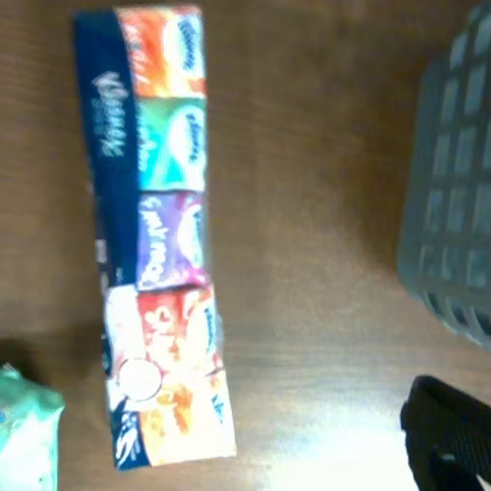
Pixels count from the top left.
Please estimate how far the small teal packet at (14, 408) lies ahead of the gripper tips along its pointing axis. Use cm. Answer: About 11.9 centimeters, forward only.
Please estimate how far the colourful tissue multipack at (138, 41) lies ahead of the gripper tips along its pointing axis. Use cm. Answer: About 20.0 centimeters, forward only.
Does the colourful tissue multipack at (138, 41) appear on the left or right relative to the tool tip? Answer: I'd say left.
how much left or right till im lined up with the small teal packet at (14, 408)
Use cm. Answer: For the small teal packet at (14, 408): 10.1 centimeters left.
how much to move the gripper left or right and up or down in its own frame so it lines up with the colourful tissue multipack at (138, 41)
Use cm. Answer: Aligning the claw with the colourful tissue multipack at (138, 41) in the end effector's frame takes 2.8 centimeters left and 6.7 centimeters up.
